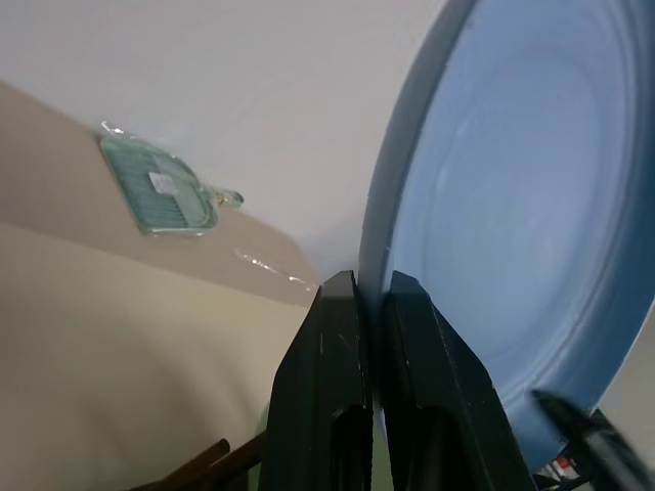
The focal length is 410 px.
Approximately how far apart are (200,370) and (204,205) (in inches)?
10.16

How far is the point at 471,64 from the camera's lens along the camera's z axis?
0.103 m

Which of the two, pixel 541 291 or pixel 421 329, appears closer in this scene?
pixel 421 329

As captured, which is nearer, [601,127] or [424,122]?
[424,122]

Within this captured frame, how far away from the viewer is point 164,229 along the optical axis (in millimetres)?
463

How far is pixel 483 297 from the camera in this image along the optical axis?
14.5cm

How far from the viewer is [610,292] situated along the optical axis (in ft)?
0.644

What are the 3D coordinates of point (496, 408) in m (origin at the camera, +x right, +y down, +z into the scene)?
(0.026, 0.025, 0.062)

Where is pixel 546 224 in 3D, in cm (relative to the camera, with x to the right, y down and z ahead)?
(8.8, -1.0, 16.1)

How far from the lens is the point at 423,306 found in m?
0.075

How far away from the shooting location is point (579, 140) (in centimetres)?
15.6

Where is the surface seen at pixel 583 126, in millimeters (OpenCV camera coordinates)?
(99, -47, 154)

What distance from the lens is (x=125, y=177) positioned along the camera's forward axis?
18.55 inches

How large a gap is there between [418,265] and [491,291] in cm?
5.0

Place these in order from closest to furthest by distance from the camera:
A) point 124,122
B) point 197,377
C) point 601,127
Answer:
point 601,127, point 197,377, point 124,122

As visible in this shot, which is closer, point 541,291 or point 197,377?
point 541,291

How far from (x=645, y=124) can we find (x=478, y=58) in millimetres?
119

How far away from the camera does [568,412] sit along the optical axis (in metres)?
0.192

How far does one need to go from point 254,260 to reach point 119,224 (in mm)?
253

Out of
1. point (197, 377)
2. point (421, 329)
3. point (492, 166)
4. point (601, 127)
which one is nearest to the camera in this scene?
point (421, 329)

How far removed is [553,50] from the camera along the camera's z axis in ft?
0.406

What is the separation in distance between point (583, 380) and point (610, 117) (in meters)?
0.121

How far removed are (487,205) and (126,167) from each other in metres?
0.469
